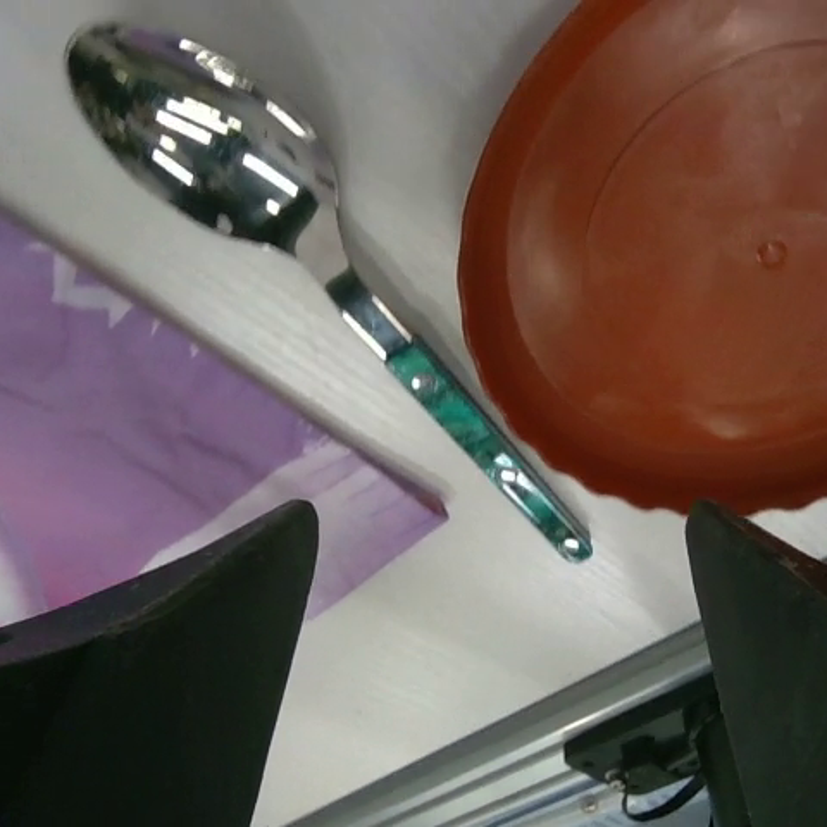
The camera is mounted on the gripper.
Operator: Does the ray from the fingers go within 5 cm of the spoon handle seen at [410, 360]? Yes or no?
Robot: Yes
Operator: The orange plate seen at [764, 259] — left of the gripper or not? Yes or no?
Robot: No
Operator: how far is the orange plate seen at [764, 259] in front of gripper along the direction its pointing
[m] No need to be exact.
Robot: 0.07
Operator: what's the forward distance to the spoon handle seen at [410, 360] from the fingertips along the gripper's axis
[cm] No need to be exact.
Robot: 6
